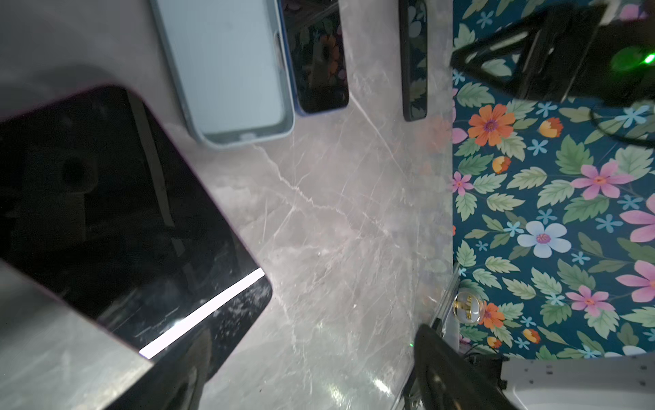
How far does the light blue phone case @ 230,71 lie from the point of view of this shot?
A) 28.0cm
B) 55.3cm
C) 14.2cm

C

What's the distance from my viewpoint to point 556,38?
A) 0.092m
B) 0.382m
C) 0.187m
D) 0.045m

C

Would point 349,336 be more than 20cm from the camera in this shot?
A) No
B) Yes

B

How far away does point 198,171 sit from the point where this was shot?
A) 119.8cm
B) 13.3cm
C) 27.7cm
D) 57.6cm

B

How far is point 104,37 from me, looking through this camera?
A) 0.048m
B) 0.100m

B

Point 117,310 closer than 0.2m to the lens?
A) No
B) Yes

B

